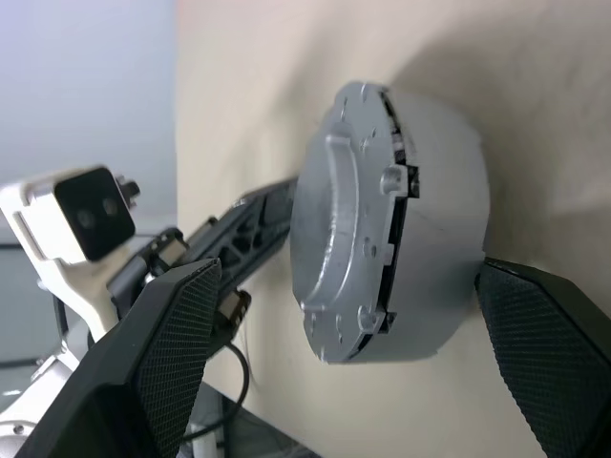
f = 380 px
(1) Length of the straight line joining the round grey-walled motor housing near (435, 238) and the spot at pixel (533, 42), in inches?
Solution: about 2.7 in
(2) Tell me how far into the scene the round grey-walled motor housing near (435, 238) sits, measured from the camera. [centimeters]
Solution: about 8.5 cm
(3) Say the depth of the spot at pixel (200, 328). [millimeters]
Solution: about 85 mm
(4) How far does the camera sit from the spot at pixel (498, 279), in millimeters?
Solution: about 83 mm
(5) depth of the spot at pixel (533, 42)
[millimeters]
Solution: about 105 mm
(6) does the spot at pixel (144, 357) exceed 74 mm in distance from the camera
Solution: no
